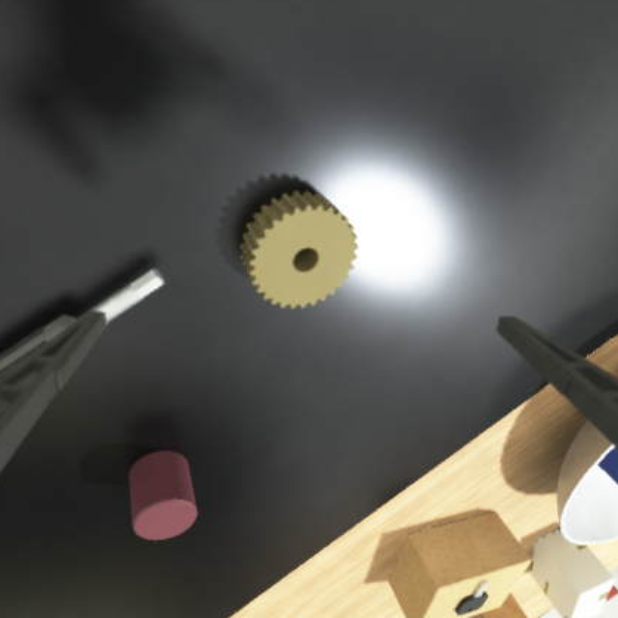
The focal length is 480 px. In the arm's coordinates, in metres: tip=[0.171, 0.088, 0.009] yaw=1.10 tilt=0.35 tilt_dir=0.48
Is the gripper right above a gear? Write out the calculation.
Gear: at (290, 235)
Spot straight below the gripper: (238, 215)
Gap right in the picture ≈ 0.017 m
Gap up in the picture ≈ -0.004 m
Picture right, in the arm's axes = (cos(yaw), sin(yaw)) = (cos(1.10), sin(1.10)) = (0.454, 0.891)
Picture up, in the arm's axes = (-sin(yaw), cos(yaw)) = (-0.891, 0.454)
Move = gap right × picture right + gap up × picture up = 0.017 × (0.454, 0.891) + (-0.004) × (-0.891, 0.454) = (0.011, 0.013) m
New position = tip + move = (0.171, 0.088) + (0.011, 0.013) = (0.182, 0.101) m
Length of the move = √(0.011² + 0.013²) = 0.017 m
Lined up (within 0.02 m)? 0.017 < 0.02, so yes
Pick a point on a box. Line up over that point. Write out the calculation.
Box: at (456, 569)
Spot straight below the gripper: (238, 215)
Gap right in the picture ≈ 0.143 m
Gap up in the picture ≈ -0.270 m
Picture right, in the arm's axes = (cos(yaw), sin(yaw)) = (cos(1.10), sin(1.10)) = (0.454, 0.891)
Picture up, in the arm's axes = (-sin(yaw), cos(yaw)) = (-0.891, 0.454)
Move = gap right × picture right + gap up × picture up = 0.143 × (0.454, 0.891) + (-0.270) × (-0.891, 0.454) = (0.305, 0.005) m
New position = tip + move = (0.171, 0.088) + (0.305, 0.005) = (0.476, 0.093) m
Length of the move = √(0.305² + 0.005²) = 0.305 m
Lined up before the move (within 0.02 m)? 0.305 ≥ 0.02, so no
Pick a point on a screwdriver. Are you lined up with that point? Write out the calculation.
Screwdriver: at (37, 340)
Spot straight below the gripper: (238, 215)
Gap right in the picture ≈ -0.076 m
Gap up in the picture ≈ -0.034 m
Picture right, in the arm's axes = (cos(yaw), sin(yaw)) = (cos(1.10), sin(1.10)) = (0.454, 0.891)
Picture up, in the arm's axes = (-sin(yaw), cos(yaw)) = (-0.891, 0.454)
Move = gap right × picture right + gap up × picture up = -0.076 × (0.454, 0.891) + (-0.034) × (-0.891, 0.454) = (-0.004, -0.083) m
New position = tip + move = (0.171, 0.088) + (-0.004, -0.083) = (0.167, 0.005) m
Length of the move = √((-0.004)² + (-0.083)²) = 0.083 m
Lined up (within 0.02 m)? 0.083 ≥ 0.02, so no
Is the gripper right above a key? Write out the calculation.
Key: at (473, 600)
Spot straight below the gripper: (238, 215)
Gap right in the picture ≈ 0.158 m
Gap up in the picture ≈ -0.300 m
Picture right, in the arm's axes = (cos(yaw), sin(yaw)) = (cos(1.10), sin(1.10)) = (0.454, 0.891)
Picture up, in the arm's axes = (-sin(yaw), cos(yaw)) = (-0.891, 0.454)
Move = gap right × picture right + gap up × picture up = 0.158 × (0.454, 0.891) + (-0.300) × (-0.891, 0.454) = (0.339, 0.005) m
New position = tip + move = (0.171, 0.088) + (0.339, 0.005) = (0.510, 0.093) m
Length of the move = √(0.339² + 0.005²) = 0.339 m
Lined up (within 0.02 m)? 0.339 ≥ 0.02, so no
